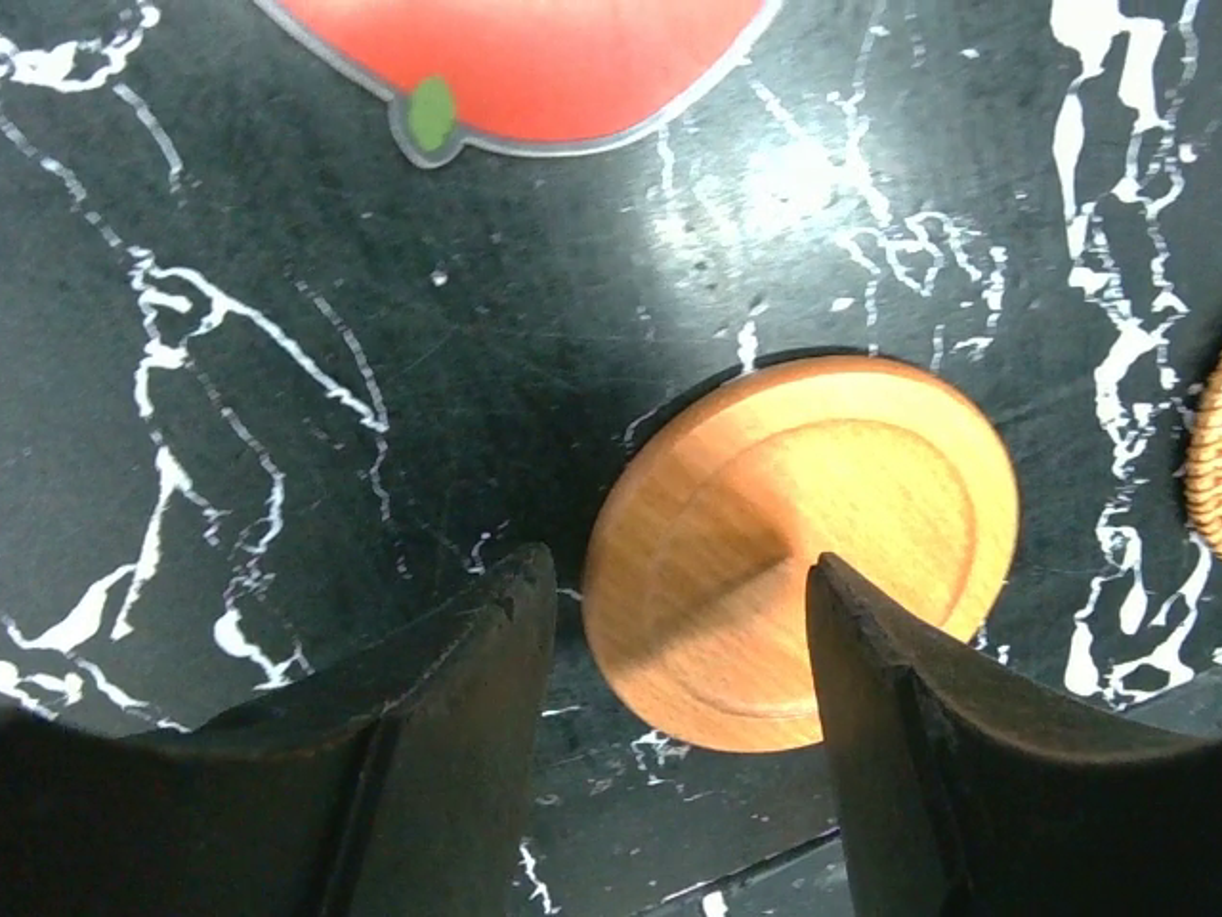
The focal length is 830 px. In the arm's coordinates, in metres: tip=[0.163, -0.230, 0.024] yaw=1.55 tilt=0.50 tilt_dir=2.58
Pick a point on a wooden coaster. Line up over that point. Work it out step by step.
Wooden coaster: at (837, 457)
Where the gripper would land: (672, 556)
Gap right in the image ≈ 0.032 m
Gap up in the image ≈ 0.017 m
Image right, in the arm's axes = (cos(yaw), sin(yaw)) = (cos(1.55), sin(1.55)) = (0.021, 1.000)
Image up, in the arm's axes = (-sin(yaw), cos(yaw)) = (-1.000, 0.021)
Move = gap right × image right + gap up × image up = 0.032 × (0.021, 1.000) + 0.017 × (-1.000, 0.021) = (-0.016, 0.032) m
New position = tip + move = (0.163, -0.230) + (-0.016, 0.032) = (0.147, -0.198) m
Length of the move = √((-0.016)² + 0.032²) = 0.036 m
Already lined up (within 0.02 m)? 0.036 ≥ 0.02, so no
